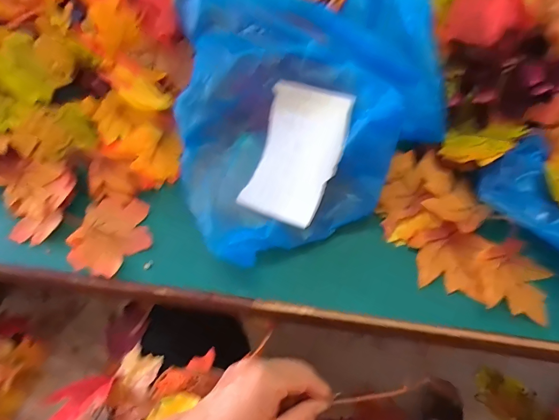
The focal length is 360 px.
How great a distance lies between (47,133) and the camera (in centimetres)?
46.6

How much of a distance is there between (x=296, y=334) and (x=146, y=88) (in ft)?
2.479

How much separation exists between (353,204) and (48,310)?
1058 mm

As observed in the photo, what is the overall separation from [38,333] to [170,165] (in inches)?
36.08

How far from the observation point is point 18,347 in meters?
1.010

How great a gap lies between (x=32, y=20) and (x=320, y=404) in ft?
2.179

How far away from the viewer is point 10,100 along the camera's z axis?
0.488m

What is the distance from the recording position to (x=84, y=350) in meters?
1.138

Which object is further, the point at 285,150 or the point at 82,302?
the point at 82,302

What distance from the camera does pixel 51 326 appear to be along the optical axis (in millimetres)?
1084

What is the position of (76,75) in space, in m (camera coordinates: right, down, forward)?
(-0.290, -0.192, 0.522)

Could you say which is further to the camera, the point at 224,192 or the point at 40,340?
the point at 40,340

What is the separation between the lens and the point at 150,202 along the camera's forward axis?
43.9 centimetres

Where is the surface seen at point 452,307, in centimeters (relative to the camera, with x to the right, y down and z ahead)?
(17.8, 10.0, 37.5)

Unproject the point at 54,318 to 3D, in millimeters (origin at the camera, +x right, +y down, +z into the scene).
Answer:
(-669, 322, 1084)

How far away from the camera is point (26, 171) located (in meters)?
0.444

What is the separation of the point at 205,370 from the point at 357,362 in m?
0.736

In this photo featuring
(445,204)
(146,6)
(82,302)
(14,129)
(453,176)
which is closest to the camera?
(445,204)

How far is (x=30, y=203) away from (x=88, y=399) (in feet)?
0.795

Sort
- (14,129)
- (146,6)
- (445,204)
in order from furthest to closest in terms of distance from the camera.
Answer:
(146,6) → (14,129) → (445,204)

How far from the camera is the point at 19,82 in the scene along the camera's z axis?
1.607ft

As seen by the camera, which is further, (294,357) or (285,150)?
(294,357)

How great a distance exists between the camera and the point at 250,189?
0.401 m
